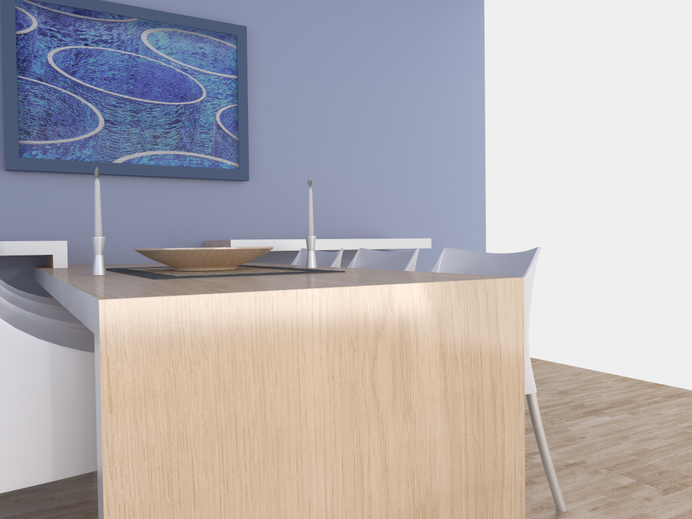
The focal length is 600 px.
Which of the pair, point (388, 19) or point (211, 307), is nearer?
point (211, 307)

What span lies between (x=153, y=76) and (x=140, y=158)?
457 millimetres

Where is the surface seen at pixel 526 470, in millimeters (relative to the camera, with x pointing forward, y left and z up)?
(2123, -641, -746)

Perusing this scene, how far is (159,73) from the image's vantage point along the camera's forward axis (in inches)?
129

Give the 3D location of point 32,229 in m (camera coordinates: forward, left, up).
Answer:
(3.04, 1.59, 0.15)

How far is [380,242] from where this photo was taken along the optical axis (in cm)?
354

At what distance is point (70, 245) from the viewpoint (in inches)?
123

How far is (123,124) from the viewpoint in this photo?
10.4ft

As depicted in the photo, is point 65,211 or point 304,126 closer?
point 65,211

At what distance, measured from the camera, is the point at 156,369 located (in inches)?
41.9

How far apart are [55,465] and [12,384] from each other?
174 mm

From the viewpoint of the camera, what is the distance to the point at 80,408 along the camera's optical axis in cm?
115

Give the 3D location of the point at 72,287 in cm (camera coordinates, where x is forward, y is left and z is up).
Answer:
(138, 63, -6)

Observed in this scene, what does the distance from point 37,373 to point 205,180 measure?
2.47 metres

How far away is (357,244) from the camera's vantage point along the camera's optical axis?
3459mm

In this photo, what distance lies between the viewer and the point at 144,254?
2057 millimetres

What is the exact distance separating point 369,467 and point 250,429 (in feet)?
0.98

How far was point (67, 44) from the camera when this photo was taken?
3.04 meters

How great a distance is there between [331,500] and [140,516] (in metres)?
0.39

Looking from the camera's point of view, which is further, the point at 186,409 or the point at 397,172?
the point at 397,172

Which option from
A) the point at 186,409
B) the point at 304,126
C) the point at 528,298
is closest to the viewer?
the point at 186,409

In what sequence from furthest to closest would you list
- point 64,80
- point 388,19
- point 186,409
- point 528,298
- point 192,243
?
point 388,19 → point 192,243 → point 64,80 → point 528,298 → point 186,409

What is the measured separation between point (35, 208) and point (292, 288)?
2.37 meters
